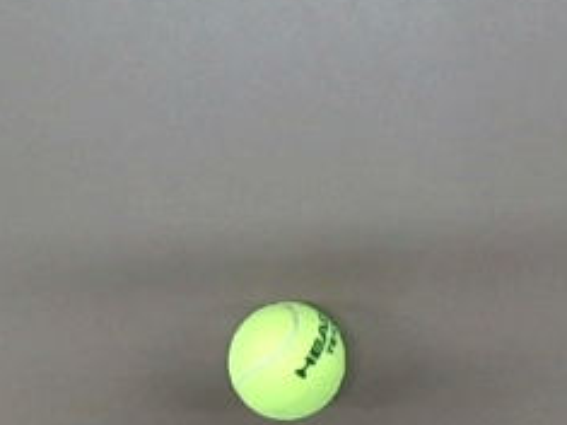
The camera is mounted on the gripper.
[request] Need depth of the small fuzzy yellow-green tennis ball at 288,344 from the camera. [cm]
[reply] 48.1 centimetres
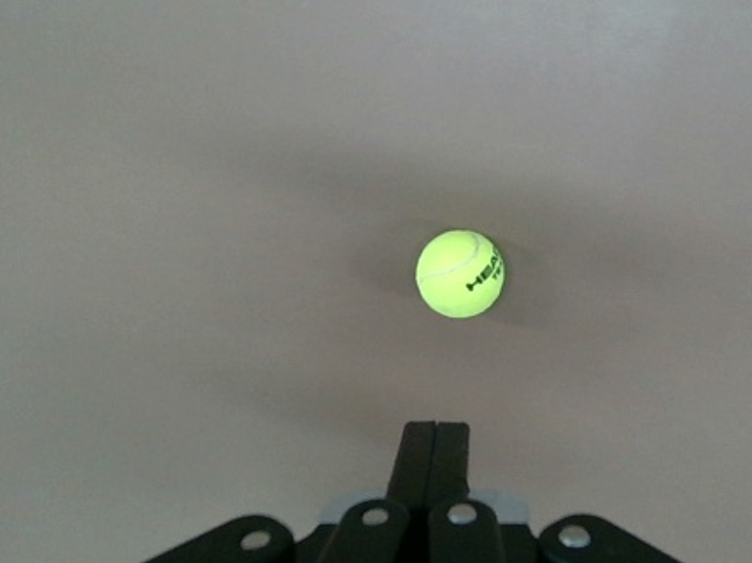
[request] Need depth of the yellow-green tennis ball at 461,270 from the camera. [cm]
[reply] 46.5 centimetres
